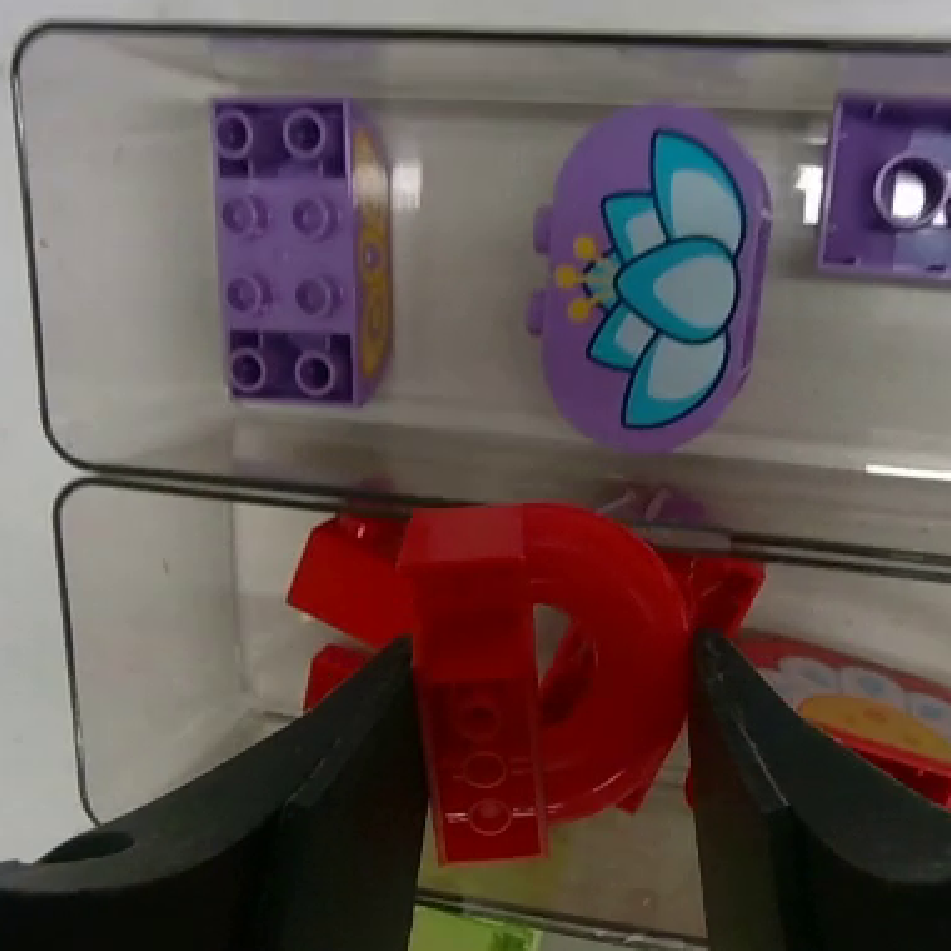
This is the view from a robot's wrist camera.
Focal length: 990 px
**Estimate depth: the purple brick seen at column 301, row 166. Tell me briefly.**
20.6 centimeters, roughly.

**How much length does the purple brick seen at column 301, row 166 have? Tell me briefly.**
Estimated 6.2 centimeters.

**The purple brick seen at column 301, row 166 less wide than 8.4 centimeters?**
Yes.

